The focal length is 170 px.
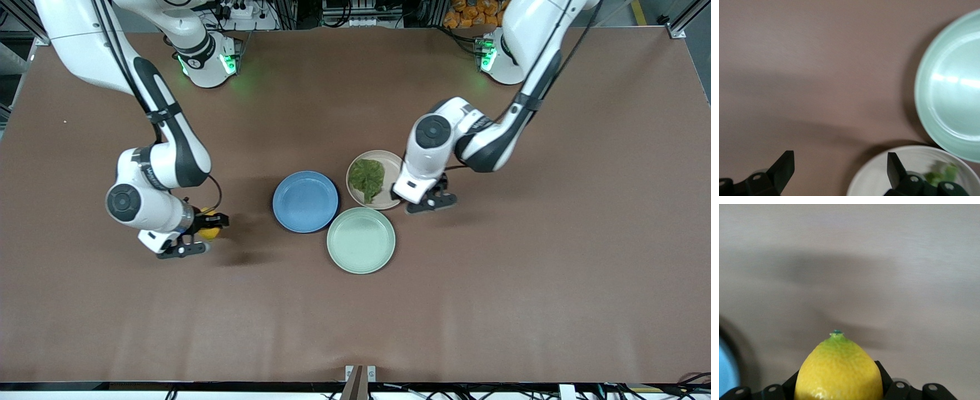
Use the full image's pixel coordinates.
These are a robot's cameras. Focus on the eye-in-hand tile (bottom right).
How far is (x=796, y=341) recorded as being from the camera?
238mm

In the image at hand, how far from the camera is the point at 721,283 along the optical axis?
0.758ft

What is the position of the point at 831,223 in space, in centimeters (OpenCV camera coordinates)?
(-2.1, -8.9, 19.6)

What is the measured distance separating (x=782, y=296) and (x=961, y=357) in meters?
0.242

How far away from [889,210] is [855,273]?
0.254 feet

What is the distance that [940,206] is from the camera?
0.584ft

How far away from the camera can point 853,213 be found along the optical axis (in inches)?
7.51

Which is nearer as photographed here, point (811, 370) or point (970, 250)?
point (811, 370)

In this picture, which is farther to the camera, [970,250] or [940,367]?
[940,367]

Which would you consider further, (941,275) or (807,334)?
(807,334)

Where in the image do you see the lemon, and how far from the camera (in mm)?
(838, 374), 99 mm

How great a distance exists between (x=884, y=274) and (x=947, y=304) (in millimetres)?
83

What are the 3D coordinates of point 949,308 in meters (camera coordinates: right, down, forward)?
(0.119, 0.008, 0.202)

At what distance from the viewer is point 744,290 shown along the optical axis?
23.0cm

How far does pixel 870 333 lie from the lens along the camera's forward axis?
8.73 inches

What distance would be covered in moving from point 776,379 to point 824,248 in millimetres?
201

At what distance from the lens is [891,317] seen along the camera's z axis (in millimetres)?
213

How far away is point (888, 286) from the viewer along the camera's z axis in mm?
205
